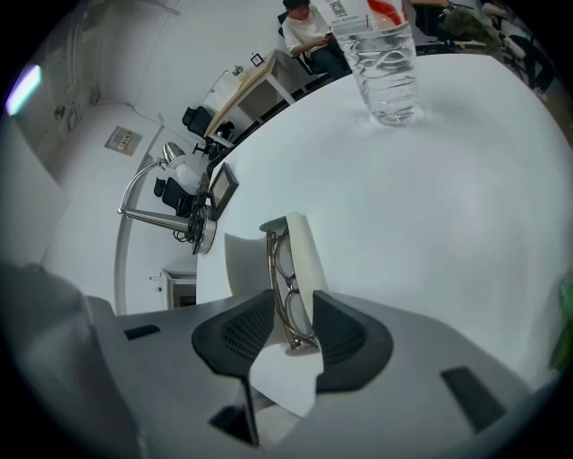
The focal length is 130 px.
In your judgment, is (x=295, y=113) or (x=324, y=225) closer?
(x=324, y=225)

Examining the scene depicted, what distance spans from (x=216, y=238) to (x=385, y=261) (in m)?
0.370

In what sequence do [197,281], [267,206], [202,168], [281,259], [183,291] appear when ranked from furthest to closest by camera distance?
[202,168] → [183,291] → [197,281] → [267,206] → [281,259]

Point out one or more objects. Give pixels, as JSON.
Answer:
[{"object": "bottle", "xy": [387, 76]}, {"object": "wall plate", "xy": [123, 139]}]

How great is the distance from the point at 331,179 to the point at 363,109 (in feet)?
0.416

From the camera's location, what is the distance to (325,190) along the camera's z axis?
169mm

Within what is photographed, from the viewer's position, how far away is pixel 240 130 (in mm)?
2167

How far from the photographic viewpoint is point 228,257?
18.3 cm

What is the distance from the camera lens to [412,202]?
104mm

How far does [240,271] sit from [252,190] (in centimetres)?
16.5

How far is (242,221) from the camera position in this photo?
272 mm

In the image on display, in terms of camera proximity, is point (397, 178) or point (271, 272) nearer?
point (397, 178)

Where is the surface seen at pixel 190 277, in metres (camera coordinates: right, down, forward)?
(-1.697, 0.887, 1.902)

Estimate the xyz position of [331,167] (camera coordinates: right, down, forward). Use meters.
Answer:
(0.056, -0.078, 0.169)

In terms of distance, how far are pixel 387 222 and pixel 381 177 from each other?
0.165 ft

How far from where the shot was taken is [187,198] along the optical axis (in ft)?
5.363

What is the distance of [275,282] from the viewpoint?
177 mm

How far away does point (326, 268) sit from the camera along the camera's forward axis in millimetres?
148
